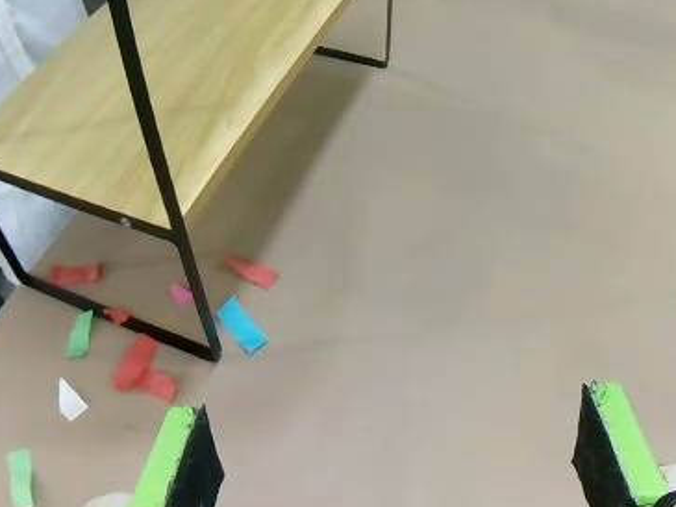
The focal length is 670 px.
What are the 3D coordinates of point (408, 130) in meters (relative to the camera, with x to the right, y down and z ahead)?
(0.072, -0.125, 0.677)

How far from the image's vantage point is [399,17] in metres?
0.805

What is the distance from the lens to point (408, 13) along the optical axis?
2.665ft

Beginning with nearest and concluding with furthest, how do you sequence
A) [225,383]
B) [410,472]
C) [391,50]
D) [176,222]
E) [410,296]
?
[176,222]
[410,472]
[225,383]
[410,296]
[391,50]

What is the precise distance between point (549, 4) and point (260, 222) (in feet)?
1.692

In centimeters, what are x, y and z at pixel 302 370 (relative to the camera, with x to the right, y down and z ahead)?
(-2.7, 9.1, 51.5)

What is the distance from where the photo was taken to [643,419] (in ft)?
1.579

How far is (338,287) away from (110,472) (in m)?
0.237

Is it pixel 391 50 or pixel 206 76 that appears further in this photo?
pixel 391 50

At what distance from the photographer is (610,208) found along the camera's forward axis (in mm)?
612

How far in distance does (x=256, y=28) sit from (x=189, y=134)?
0.131m

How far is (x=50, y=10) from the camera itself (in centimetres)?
66.0

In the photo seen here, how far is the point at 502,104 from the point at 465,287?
24.8cm

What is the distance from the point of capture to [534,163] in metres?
0.649

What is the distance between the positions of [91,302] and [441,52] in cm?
48.2

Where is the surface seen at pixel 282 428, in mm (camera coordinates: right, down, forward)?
(-41, 129, 486)

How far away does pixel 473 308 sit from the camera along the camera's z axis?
0.547 meters

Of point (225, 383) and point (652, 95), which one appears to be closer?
point (225, 383)

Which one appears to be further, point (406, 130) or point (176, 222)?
point (406, 130)

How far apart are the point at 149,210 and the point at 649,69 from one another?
2.099ft

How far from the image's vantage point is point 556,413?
1.602 feet

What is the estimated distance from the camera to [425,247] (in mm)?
586

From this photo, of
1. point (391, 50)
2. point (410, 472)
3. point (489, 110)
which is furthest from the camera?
point (391, 50)
